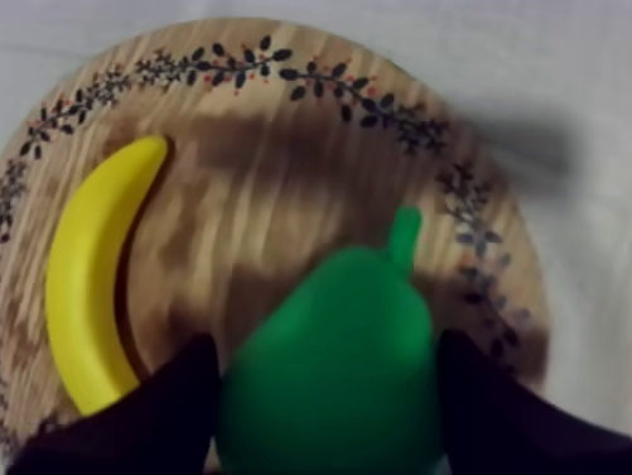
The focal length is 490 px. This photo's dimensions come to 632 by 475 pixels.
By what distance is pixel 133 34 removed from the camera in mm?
230

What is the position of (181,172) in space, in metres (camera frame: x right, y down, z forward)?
(-0.063, -0.030, 0.221)

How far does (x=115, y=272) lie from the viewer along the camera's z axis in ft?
0.737

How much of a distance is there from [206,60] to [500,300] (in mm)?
167

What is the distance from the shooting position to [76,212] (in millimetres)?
194

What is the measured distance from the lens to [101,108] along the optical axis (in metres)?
0.222

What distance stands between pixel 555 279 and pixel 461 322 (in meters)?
0.049

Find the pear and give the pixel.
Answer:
(338,387)

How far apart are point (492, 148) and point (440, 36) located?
0.058 meters

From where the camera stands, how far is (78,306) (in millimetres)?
194

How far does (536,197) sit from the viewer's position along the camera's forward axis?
0.653ft

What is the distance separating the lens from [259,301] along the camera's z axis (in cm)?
21.3

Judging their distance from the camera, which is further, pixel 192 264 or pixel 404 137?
pixel 192 264

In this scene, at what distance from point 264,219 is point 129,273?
73 mm

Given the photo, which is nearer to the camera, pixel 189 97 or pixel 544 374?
pixel 544 374

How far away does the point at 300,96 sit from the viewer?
0.676 feet

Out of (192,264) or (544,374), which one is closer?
(544,374)

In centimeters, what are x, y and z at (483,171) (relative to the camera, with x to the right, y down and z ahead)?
(6.7, -2.7, 18.9)
